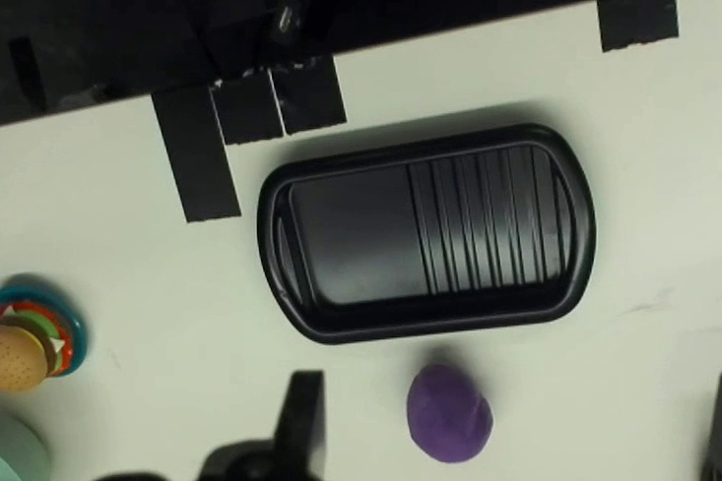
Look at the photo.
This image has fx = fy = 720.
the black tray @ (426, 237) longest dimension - 261 mm
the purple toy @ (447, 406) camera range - 582 mm
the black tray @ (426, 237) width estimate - 149 mm
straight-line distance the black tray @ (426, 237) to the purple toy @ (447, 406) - 138 mm
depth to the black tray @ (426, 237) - 577 mm
